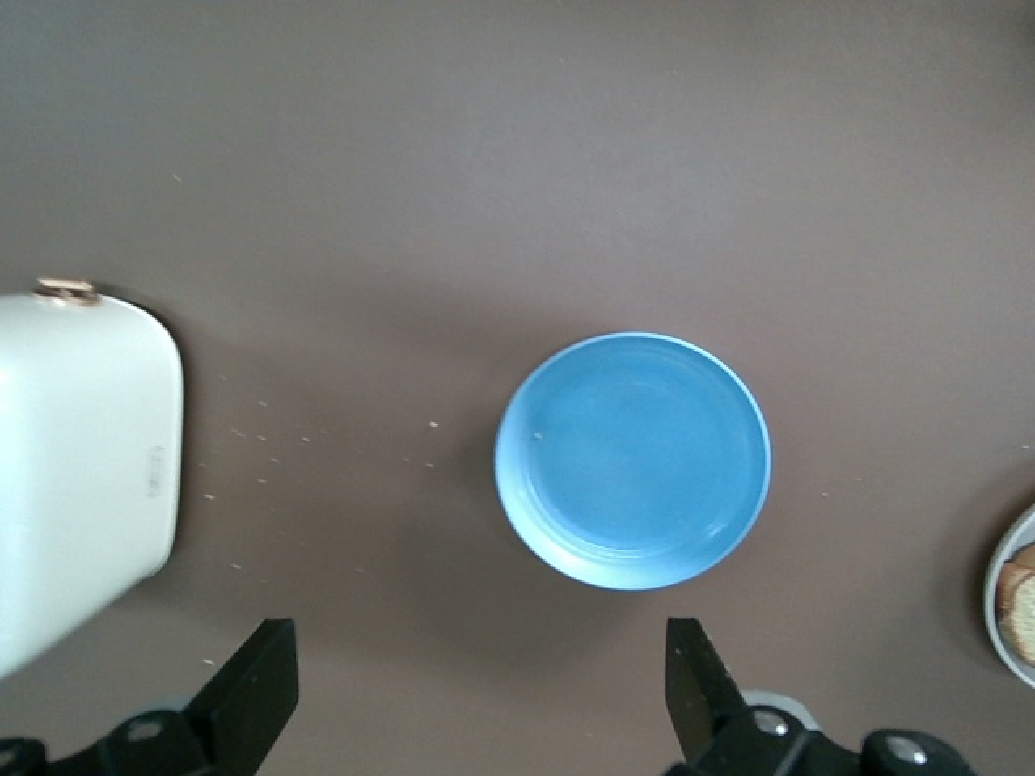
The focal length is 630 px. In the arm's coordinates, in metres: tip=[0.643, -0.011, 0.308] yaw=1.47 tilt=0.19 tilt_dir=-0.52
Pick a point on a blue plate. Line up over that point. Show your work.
Blue plate: pixel (634, 456)
Where the gripper would land: (539, 375)
Gap right in the picture ≈ 0.070 m
Gap up in the picture ≈ -0.067 m
Picture right, in the arm's axes = (cos(yaw), sin(yaw)) = (cos(1.47), sin(1.47)) = (0.101, 0.995)
Picture up, in the arm's axes = (-sin(yaw), cos(yaw)) = (-0.995, 0.101)
Move = gap right × picture right + gap up × picture up = 0.070 × (0.101, 0.995) + (-0.067) × (-0.995, 0.101) = (0.074, 0.063) m
Goal = tip + move = (0.643, -0.011) + (0.074, 0.063) = (0.717, 0.052) m
Distance to move = √(0.074² + 0.063²) = 0.097 m
Lined up before the move (within 0.02 m)? 0.097 ≥ 0.02, so no
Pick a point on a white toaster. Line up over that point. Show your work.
White toaster: pixel (91, 371)
Where the gripper would land: (539, 375)
Gap right in the picture ≈ -0.276 m
Gap up in the picture ≈ 0.023 m
Picture right, in the arm's axes = (cos(yaw), sin(yaw)) = (cos(1.47), sin(1.47)) = (0.101, 0.995)
Picture up, in the arm's axes = (-sin(yaw), cos(yaw)) = (-0.995, 0.101)
Move = gap right × picture right + gap up × picture up = -0.276 × (0.101, 0.995) + 0.023 × (-0.995, 0.101) = (-0.051, -0.272) m
Goal = tip + move = (0.643, -0.011) + (-0.051, -0.272) = (0.592, -0.283) m
Distance to move = √((-0.051)² + (-0.272)²) = 0.277 m
Lined up before the move (within 0.02 m)? 0.277 ≥ 0.02, so no
